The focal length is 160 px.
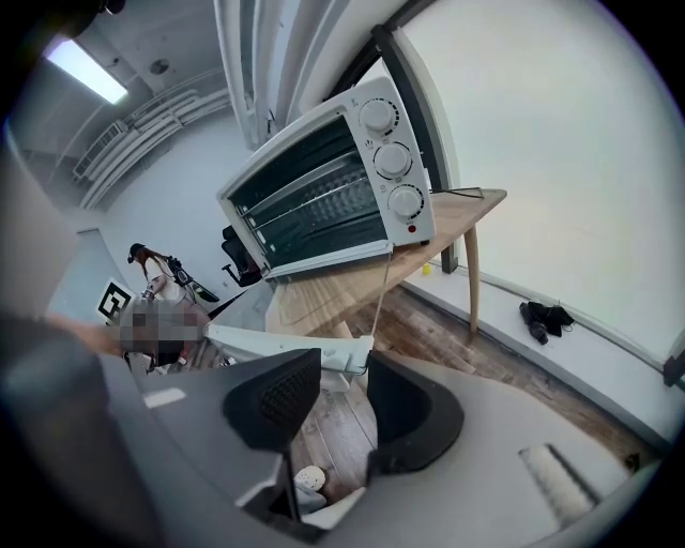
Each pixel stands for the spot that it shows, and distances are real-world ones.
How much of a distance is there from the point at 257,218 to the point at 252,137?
2.188 m

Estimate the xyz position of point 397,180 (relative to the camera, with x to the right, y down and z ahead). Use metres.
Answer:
(0.073, -0.126, 0.203)

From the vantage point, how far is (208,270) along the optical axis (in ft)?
6.611

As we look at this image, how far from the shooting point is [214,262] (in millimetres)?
2025

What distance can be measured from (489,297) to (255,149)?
2.992 meters

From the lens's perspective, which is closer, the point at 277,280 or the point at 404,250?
the point at 404,250

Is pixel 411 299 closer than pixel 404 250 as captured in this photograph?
No

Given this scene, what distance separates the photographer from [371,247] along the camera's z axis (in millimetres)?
282

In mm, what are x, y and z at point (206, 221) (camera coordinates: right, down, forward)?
(-1966, -698, 1805)

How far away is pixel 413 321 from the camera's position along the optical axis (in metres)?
0.957

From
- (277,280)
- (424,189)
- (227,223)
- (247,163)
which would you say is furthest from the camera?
(227,223)

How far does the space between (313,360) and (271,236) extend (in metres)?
0.394

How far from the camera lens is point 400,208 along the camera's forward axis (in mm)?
216

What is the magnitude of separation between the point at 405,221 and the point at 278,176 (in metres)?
0.264

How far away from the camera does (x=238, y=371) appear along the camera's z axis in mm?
61

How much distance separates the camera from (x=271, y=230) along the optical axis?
0.408 metres

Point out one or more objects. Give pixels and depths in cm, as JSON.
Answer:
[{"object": "control knobs", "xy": [391, 161], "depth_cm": 18.2}]

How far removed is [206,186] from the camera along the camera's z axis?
1659mm
